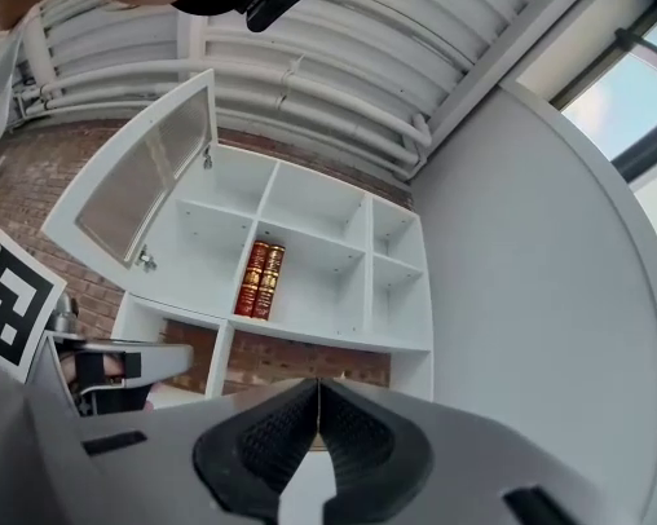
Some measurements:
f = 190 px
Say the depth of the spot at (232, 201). I'd estimate 33.3 inches.
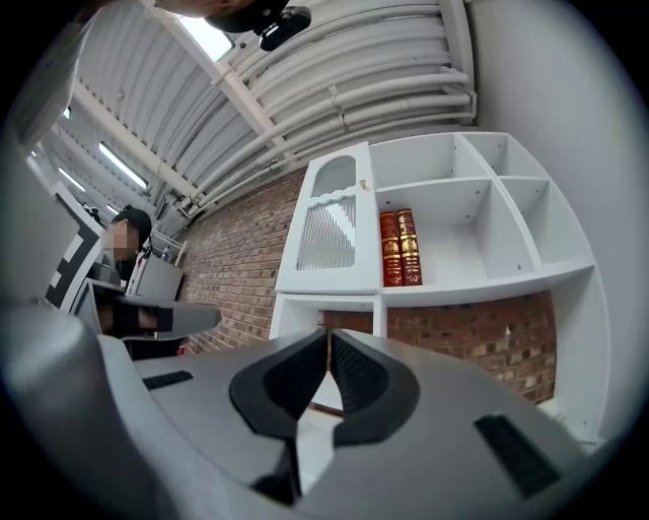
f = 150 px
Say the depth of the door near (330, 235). I'd estimate 17.6 inches.
